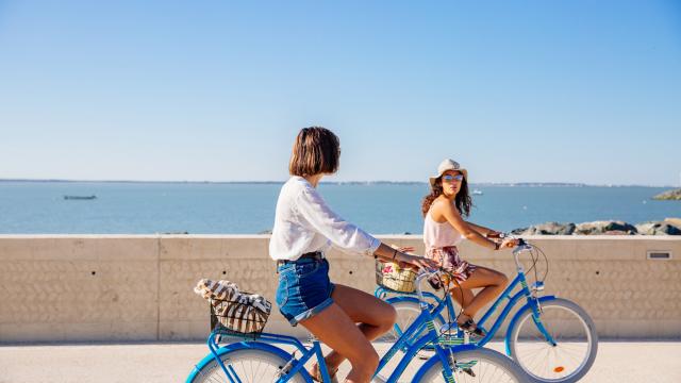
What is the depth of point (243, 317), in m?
3.398
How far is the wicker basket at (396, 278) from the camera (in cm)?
493.4
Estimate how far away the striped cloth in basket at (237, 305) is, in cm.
339.1
